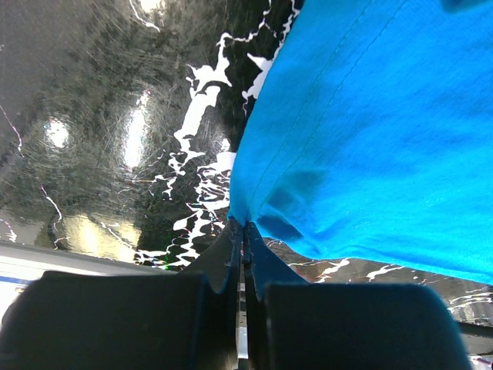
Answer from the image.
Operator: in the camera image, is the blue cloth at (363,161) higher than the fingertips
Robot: yes
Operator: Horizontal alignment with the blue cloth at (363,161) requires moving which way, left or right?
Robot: right
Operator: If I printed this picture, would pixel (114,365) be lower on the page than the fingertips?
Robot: yes
